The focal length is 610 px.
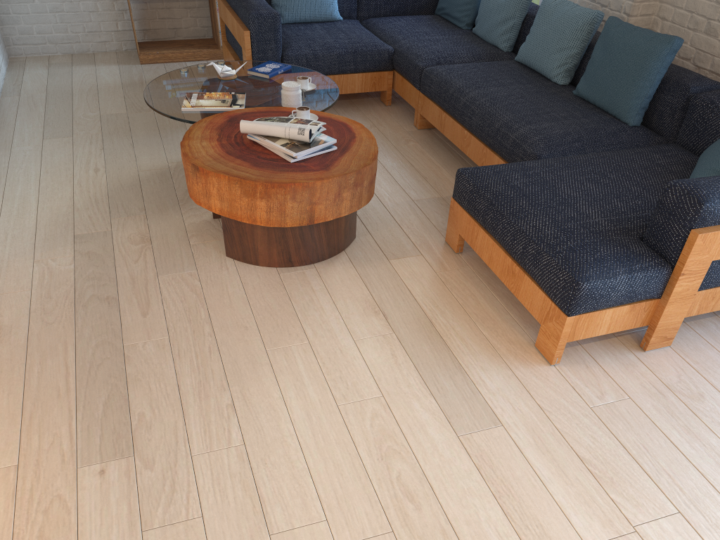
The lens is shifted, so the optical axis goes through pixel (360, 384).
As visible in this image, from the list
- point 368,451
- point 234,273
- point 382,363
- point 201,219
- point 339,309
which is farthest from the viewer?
point 201,219

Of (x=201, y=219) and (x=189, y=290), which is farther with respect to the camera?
(x=201, y=219)

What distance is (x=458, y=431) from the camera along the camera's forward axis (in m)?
2.14

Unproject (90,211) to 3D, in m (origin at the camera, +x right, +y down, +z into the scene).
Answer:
(-1.40, -0.90, 3.19)

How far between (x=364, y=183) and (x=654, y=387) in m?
1.47

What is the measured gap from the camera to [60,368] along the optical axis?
230 cm

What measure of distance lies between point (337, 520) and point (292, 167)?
5.11ft

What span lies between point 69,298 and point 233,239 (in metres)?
0.75

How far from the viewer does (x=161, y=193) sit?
3.37 m

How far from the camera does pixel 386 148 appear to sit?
3916 millimetres

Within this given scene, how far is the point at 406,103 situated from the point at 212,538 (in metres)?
3.83

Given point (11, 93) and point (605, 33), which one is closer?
point (605, 33)

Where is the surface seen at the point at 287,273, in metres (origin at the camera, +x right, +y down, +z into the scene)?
(-0.34, -0.51, 2.82)

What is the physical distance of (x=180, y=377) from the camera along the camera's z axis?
2.29 metres

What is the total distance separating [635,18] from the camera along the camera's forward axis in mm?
3615

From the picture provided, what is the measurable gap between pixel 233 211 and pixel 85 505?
1397 mm

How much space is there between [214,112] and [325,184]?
1.02m

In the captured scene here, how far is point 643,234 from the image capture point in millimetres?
2410

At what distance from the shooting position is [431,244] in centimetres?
306

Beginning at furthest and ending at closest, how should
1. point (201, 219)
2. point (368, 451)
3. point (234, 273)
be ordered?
point (201, 219)
point (234, 273)
point (368, 451)

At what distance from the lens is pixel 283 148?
2647mm

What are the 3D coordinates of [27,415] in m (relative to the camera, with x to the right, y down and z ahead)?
(-1.15, 0.11, 2.12)

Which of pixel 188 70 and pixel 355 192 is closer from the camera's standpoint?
pixel 355 192
